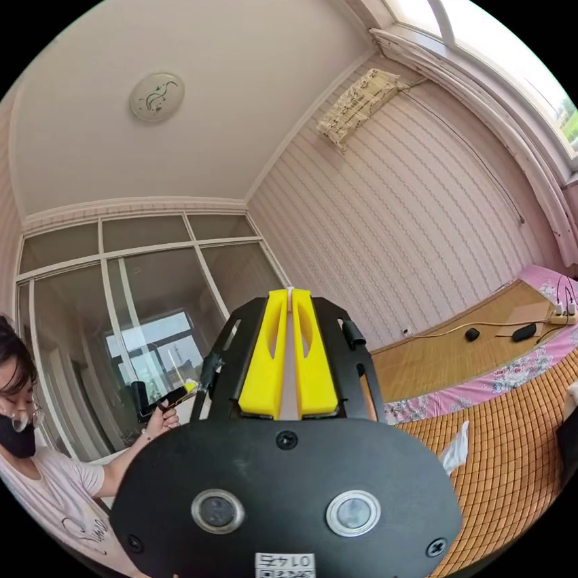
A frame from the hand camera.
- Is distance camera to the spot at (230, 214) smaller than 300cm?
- yes
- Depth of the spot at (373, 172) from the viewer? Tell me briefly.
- Maybe 138cm.
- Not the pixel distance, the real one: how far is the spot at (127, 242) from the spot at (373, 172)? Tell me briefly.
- Looks like 237cm.
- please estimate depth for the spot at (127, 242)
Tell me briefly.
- About 139cm from the camera.
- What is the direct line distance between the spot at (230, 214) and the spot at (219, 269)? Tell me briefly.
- It comes to 90cm.
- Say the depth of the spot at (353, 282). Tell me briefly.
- The camera is 175cm from the spot at (353, 282).
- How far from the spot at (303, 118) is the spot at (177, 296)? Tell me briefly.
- That's roughly 233cm.
